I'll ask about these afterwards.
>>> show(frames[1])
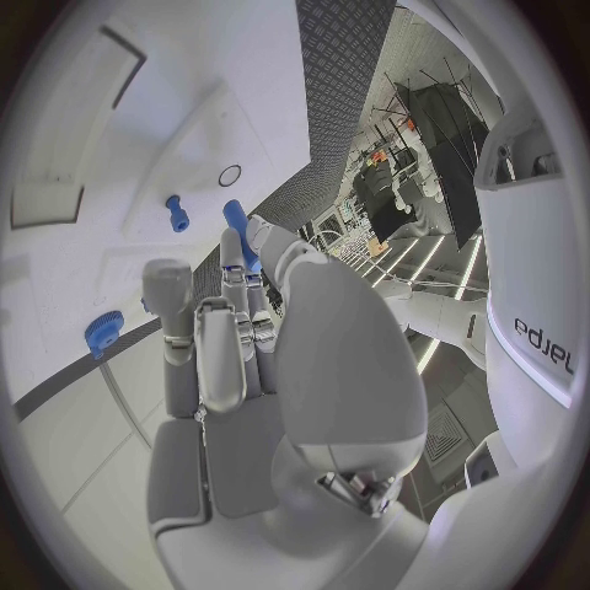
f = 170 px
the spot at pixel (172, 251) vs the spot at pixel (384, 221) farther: the spot at pixel (384, 221)
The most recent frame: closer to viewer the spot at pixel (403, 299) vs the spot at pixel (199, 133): the spot at pixel (199, 133)
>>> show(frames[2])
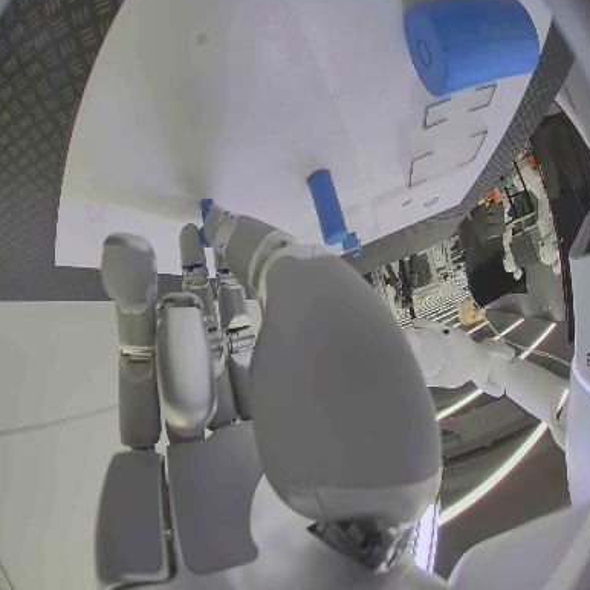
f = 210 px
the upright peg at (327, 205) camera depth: 0.13 meters
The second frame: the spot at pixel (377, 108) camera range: 0.09 meters
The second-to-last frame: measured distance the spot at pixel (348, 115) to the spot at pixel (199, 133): 0.17 meters
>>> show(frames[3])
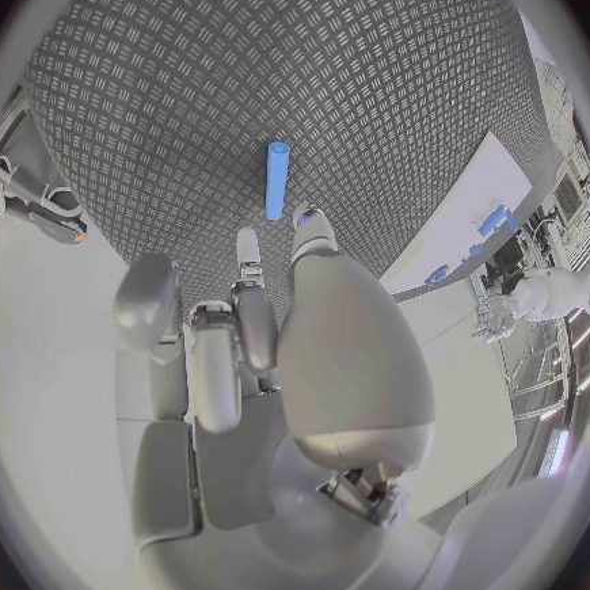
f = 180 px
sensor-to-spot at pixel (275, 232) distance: 0.18 meters
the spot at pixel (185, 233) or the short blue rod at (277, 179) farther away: the spot at pixel (185, 233)
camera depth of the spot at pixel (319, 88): 0.08 meters
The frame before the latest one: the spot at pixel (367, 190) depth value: 0.18 meters
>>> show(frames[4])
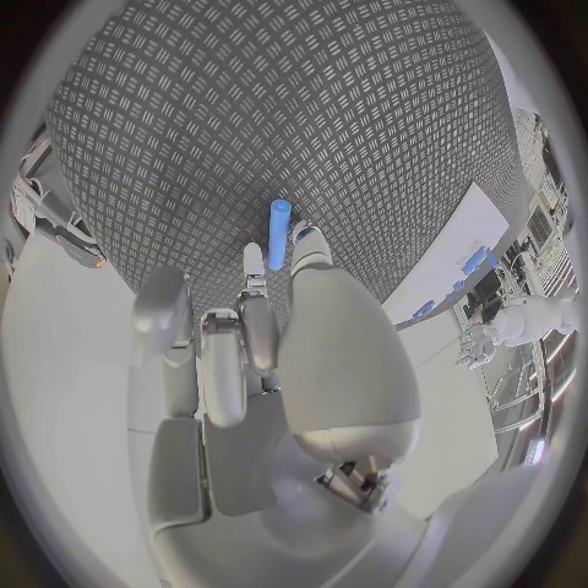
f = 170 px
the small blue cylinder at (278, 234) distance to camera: 0.12 meters
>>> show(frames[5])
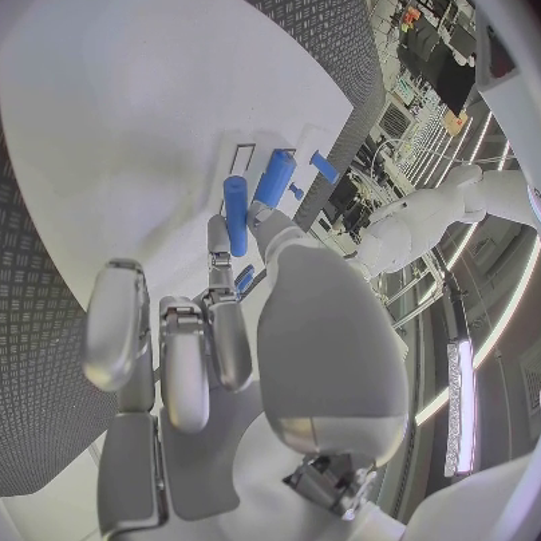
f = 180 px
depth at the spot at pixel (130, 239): 0.09 meters
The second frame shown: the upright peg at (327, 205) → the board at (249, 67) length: 0.08 meters
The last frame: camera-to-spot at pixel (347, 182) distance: 1.61 meters
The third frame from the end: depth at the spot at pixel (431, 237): 0.25 meters
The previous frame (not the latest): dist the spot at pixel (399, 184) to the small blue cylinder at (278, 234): 0.11 meters
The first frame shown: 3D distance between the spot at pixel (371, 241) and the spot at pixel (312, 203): 3.07 meters
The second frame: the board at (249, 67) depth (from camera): 0.06 meters
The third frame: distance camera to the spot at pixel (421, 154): 0.13 meters
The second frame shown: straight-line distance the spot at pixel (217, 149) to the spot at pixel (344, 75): 0.07 meters
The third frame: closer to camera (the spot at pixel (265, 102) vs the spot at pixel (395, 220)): the spot at pixel (265, 102)
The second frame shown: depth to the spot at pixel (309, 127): 0.10 meters
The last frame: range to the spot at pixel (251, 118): 0.11 meters
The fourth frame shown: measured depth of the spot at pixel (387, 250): 0.18 meters
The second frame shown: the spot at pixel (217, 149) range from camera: 0.09 meters
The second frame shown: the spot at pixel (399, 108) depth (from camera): 0.09 meters
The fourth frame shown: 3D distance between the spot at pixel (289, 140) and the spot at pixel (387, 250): 0.16 meters
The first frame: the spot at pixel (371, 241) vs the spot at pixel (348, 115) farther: the spot at pixel (371, 241)
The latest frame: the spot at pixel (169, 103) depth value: 0.06 meters
